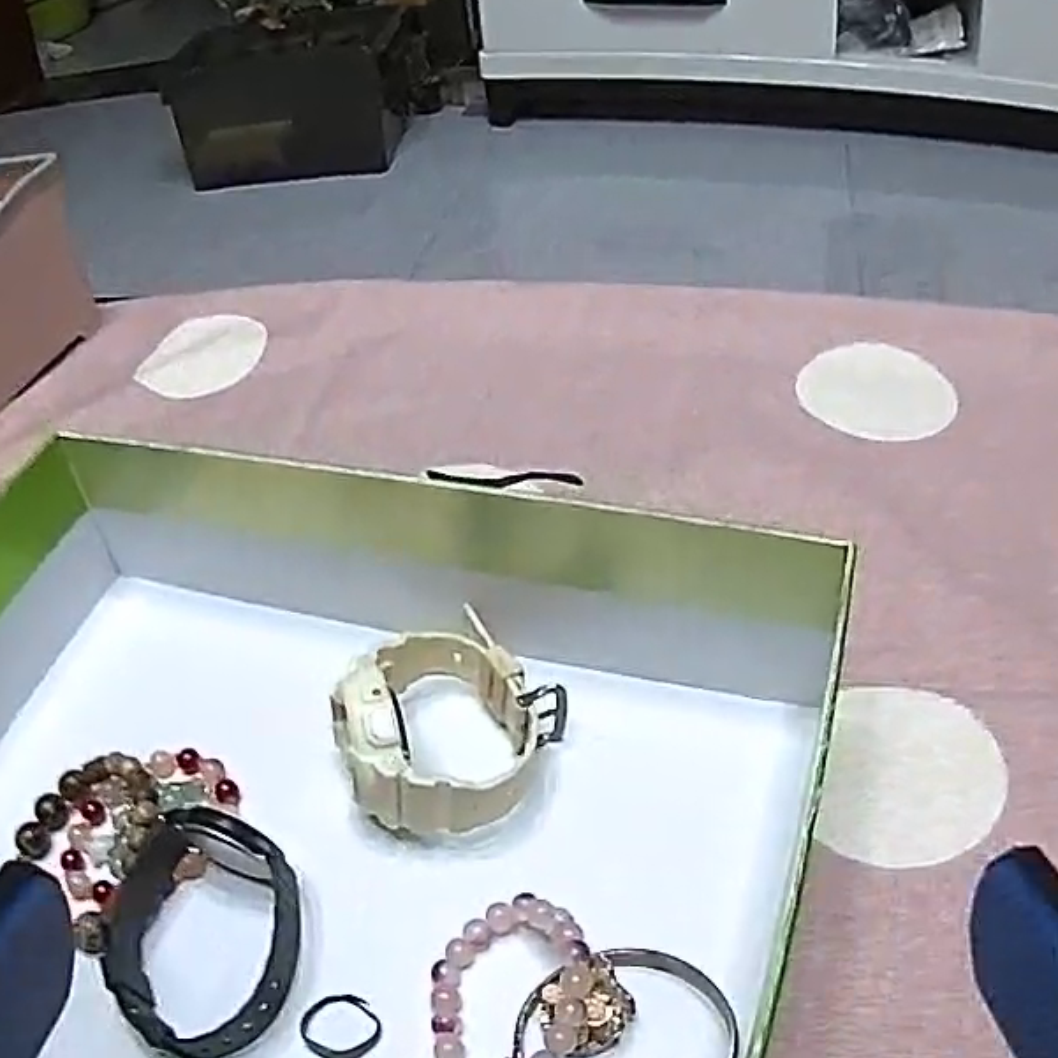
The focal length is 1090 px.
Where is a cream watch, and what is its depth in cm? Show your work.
Location: (391, 791)
Opposite edges: (360, 660), (521, 800)
Span in pixels = sqrt((521 - 360)**2 + (800 - 660)**2) = 213 px
Physical span ~ 6.1 cm
Distance from the camera = focal length * physical span / span in pixels = 1090 * 6.1 / 213 = 31.2 cm
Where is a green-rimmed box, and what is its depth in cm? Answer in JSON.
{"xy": [138, 599], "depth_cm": 39.8}
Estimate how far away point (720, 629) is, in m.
0.324
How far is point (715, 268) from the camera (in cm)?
141.2
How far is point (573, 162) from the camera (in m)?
1.691
